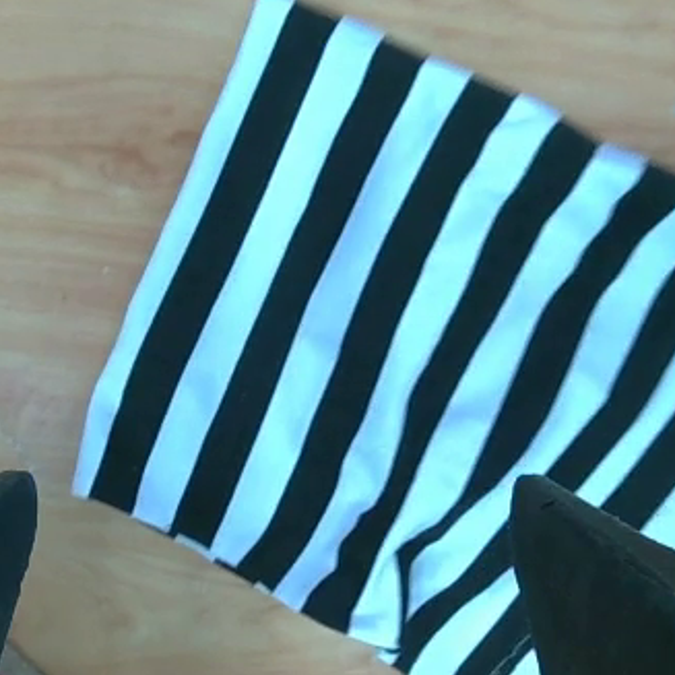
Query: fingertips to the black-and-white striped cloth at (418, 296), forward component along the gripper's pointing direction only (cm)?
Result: 15.9
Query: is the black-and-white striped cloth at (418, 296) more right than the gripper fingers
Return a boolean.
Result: true
